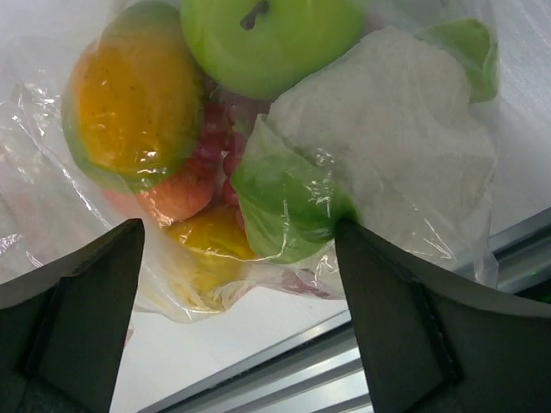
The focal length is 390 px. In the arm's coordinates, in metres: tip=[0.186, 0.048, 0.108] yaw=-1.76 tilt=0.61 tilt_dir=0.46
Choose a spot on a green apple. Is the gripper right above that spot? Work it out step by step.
Green apple: at (273, 4)
Where the gripper would land: (240, 226)
Gap right in the picture ≈ 0.002 m
Gap up in the picture ≈ 0.079 m
Picture right, in the arm's axes = (cos(yaw), sin(yaw)) = (cos(-1.76), sin(-1.76)) = (-0.188, -0.982)
Picture up, in the arm's axes = (-sin(yaw), cos(yaw)) = (0.982, -0.188)
Move = gap right · picture right + gap up · picture up = 0.002 · (-0.188, -0.982) + 0.079 · (0.982, -0.188) = (0.077, -0.017) m
Goal = tip + move = (0.186, 0.048) + (0.077, -0.017) = (0.263, 0.031) m
Length of the move = √(0.077² + (-0.017)²) = 0.079 m
Lined up (within 0.02 m)? 0.079 ≥ 0.02, so no
